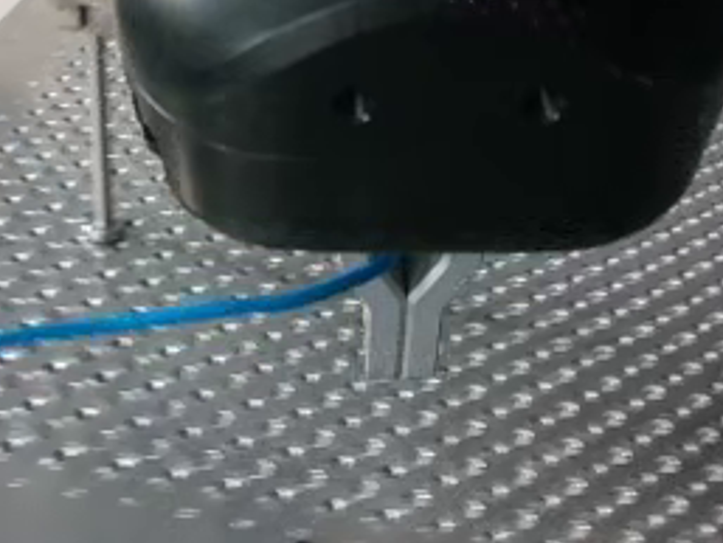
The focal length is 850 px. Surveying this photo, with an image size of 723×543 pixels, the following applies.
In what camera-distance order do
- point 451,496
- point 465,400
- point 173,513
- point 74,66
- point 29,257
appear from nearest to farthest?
1. point 173,513
2. point 451,496
3. point 465,400
4. point 29,257
5. point 74,66

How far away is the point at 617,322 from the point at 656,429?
0.063 m

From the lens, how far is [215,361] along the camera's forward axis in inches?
14.17

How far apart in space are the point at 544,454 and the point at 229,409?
128 millimetres

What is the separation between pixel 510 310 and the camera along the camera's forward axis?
16.33 inches

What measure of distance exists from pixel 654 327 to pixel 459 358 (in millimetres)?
105

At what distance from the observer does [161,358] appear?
0.354 meters

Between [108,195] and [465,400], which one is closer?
[465,400]

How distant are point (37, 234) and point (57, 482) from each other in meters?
0.145

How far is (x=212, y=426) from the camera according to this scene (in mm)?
331

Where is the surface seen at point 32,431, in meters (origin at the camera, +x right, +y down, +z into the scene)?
(-0.123, 0.060, 0.315)

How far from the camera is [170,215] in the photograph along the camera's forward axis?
0.429 m

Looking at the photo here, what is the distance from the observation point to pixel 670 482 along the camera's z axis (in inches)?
13.57

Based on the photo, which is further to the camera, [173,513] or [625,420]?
[625,420]

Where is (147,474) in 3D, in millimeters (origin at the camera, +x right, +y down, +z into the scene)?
(-78, 74, 309)

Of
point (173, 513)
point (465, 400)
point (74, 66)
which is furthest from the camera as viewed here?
point (74, 66)

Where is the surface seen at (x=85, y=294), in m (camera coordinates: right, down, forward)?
(-0.122, 0.010, 0.376)

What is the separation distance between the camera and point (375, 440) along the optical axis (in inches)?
13.30

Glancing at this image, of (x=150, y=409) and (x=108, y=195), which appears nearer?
(x=150, y=409)

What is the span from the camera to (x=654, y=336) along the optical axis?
0.413 meters

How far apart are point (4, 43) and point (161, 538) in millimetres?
373

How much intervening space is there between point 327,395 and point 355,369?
19 millimetres

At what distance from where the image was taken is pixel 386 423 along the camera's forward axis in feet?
1.132
